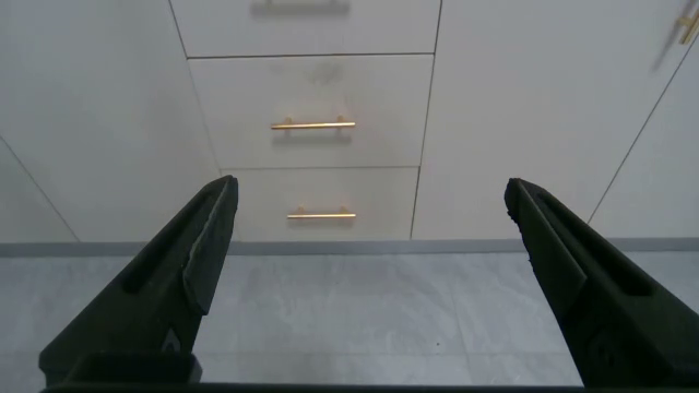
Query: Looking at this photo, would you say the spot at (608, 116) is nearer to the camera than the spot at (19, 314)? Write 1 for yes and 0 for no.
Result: 1
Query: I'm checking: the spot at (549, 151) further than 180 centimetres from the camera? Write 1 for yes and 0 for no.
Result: 0
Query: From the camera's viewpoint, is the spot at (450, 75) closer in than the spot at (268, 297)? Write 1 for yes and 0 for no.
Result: 1
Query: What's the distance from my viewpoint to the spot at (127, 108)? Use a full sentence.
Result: In this image, the depth of the spot at (127, 108) is roughly 63.8 centimetres.
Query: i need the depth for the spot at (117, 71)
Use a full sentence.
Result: Along the camera's viewing axis, the spot at (117, 71) is 59.2 centimetres out.
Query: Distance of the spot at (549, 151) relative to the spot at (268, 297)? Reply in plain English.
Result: Straight-line distance, the spot at (268, 297) to the spot at (549, 151): 69.7 centimetres.
